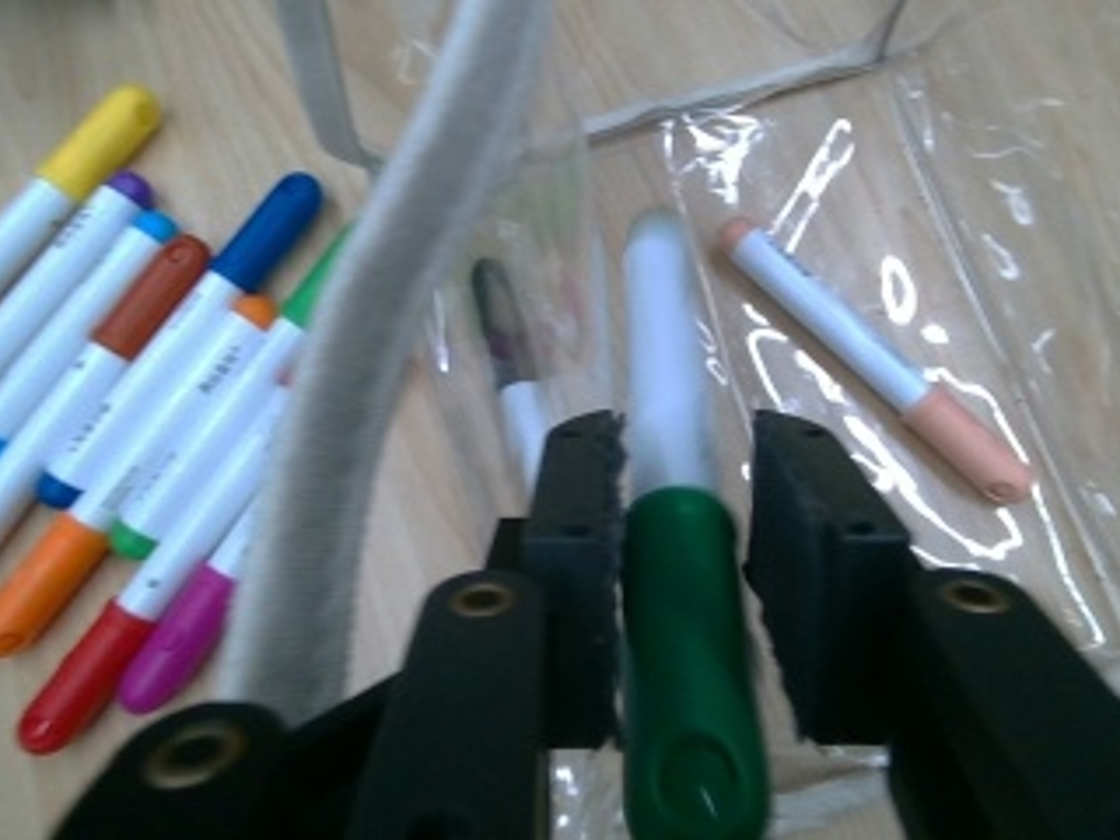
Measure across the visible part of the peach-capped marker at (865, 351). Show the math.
True size ≈ 13.6 cm
Endpoints: (726, 224), (1024, 495)
Size in pixels = √((1024 − 726)² + (495 − 224)²) = 403 px
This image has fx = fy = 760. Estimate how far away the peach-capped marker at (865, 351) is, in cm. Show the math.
Depth = focal length × true size / size in pixels = 760 × 13.6 / 403 = 25.6 cm
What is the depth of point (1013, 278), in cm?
27.7
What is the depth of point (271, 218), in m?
0.256
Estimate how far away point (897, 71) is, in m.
0.295
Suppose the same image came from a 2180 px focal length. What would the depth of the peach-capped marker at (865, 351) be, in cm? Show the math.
Depth = focal length × true size / size in pixels = 2180 × 13.6 / 403 = 73.6 cm
